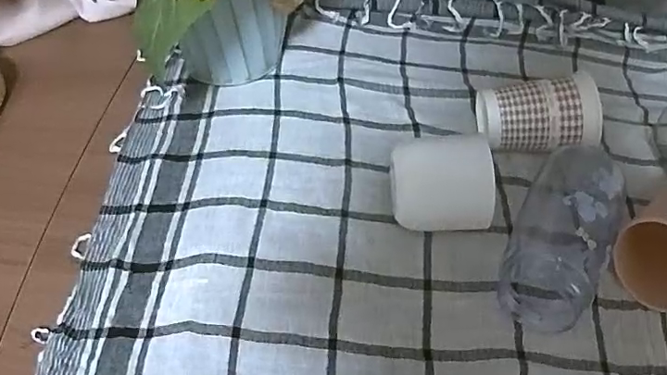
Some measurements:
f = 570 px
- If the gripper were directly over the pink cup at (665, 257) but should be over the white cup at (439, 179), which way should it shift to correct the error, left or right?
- left
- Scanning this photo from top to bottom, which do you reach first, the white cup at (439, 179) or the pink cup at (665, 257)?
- the white cup
